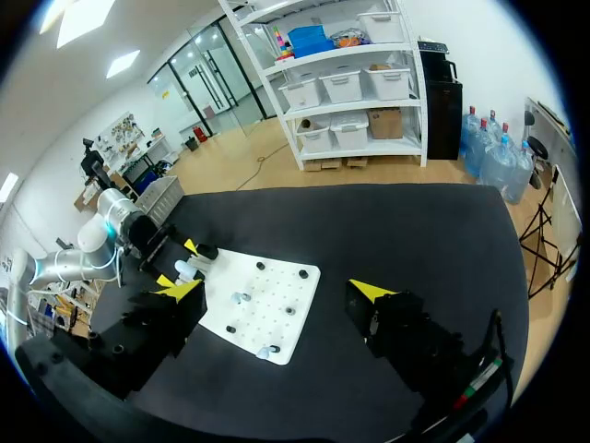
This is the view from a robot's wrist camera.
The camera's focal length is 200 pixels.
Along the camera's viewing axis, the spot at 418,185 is 32.1 centimetres out.
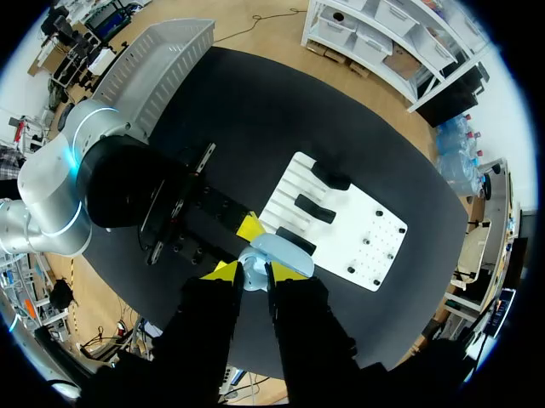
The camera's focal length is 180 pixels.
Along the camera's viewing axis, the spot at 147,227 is 14.3 centimetres out.
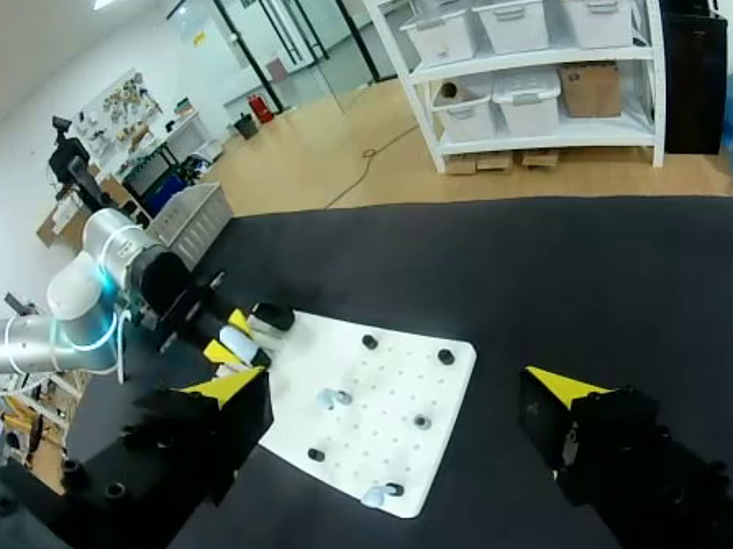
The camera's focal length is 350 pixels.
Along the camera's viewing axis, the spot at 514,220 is 35.9 centimetres out.
